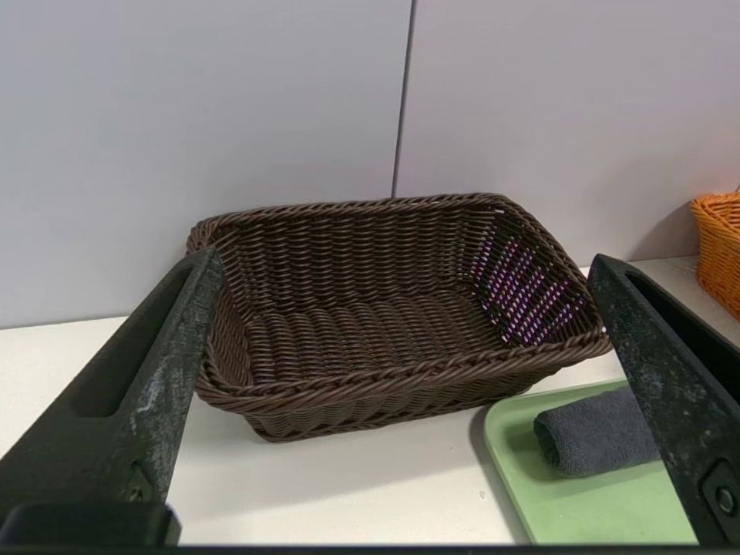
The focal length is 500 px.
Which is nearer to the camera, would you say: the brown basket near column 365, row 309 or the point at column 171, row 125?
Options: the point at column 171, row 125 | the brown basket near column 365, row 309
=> the point at column 171, row 125
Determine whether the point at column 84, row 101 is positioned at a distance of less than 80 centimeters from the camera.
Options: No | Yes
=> Yes
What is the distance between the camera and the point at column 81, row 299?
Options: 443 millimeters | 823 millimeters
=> 443 millimeters
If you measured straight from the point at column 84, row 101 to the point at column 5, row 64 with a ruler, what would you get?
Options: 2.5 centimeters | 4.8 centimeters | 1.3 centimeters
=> 4.8 centimeters
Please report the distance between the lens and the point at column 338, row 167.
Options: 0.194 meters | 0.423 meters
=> 0.423 meters
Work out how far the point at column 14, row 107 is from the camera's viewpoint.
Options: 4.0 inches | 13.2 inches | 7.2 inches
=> 13.2 inches
